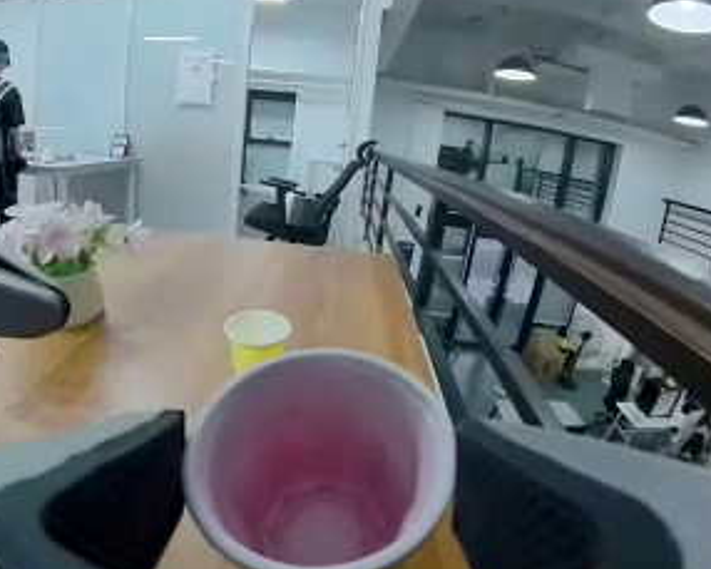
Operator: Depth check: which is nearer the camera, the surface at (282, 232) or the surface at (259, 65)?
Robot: The surface at (282, 232).
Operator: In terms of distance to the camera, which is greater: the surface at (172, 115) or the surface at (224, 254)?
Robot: The surface at (172, 115).
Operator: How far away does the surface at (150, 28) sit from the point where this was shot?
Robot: 2.52 m.
